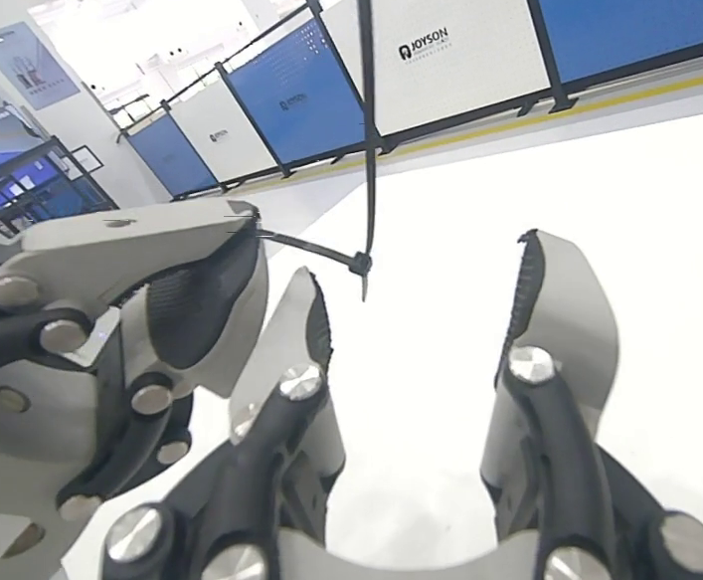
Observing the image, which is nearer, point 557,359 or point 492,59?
point 557,359

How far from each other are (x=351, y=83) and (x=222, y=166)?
191.7 centimetres

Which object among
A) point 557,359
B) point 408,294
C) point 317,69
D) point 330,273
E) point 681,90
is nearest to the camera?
point 557,359

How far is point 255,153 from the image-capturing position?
4042 mm

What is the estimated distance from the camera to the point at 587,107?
6.419ft

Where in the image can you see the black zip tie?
[367,76]

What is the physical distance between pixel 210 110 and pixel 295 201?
1.398 m

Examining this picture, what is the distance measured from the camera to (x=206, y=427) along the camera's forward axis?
15.70 inches

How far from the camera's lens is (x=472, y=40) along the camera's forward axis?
2285 mm

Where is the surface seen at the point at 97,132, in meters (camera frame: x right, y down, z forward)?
(-2.381, -1.544, 4.722)

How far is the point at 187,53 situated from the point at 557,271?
274.78 inches

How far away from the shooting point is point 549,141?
1.943m

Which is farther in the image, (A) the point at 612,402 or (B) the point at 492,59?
(B) the point at 492,59

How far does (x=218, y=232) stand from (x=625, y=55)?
7.994 feet

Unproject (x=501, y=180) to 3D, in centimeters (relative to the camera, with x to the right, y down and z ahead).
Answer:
(17.5, -12.4, 48.0)

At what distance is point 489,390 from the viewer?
26.4 centimetres

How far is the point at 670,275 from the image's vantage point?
0.827 feet

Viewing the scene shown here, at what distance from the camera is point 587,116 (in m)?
1.908
